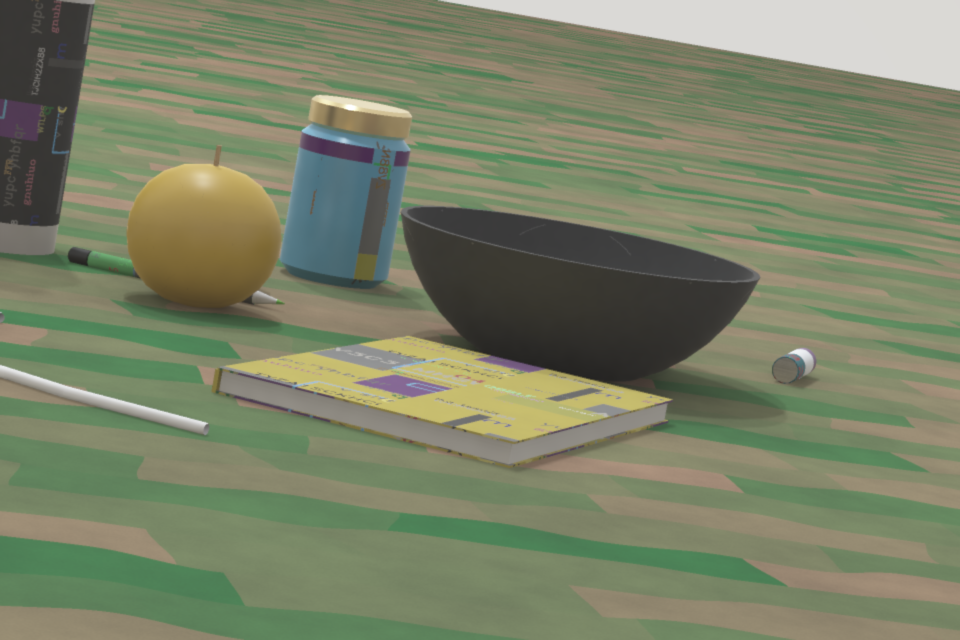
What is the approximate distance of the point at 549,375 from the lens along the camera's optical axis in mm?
1389

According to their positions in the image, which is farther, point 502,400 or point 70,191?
point 70,191

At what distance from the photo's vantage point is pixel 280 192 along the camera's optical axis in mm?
2046

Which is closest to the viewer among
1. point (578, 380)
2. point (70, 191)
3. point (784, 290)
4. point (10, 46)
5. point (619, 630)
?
point (619, 630)

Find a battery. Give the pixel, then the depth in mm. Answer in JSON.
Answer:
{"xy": [794, 365], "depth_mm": 1573}

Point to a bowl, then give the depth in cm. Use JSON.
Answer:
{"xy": [571, 296], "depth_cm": 141.9}

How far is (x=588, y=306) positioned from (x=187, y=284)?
0.627ft

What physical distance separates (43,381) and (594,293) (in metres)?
0.324

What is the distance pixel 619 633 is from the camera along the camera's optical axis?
95.9 centimetres

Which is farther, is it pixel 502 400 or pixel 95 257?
pixel 95 257

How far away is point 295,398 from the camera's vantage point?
123.9 centimetres

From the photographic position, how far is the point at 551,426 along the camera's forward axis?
1.253m

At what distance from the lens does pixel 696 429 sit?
138.0 cm

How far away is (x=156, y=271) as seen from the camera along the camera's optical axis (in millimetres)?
1447

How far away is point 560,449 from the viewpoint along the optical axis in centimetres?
126.0

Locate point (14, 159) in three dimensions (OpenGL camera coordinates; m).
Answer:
(-0.234, 0.081, -1.530)

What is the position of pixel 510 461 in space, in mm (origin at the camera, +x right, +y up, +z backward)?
(12, -56, -1207)

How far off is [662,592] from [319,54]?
2.628 m

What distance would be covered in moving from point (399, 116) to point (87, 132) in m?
0.628
